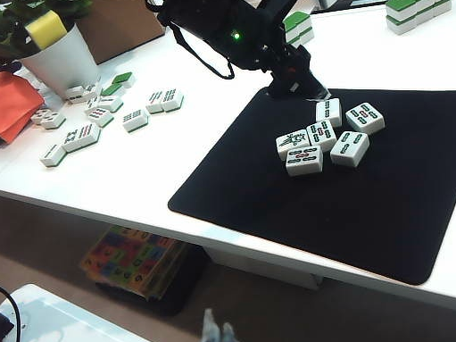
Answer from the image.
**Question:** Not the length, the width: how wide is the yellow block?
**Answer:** 0.076 m

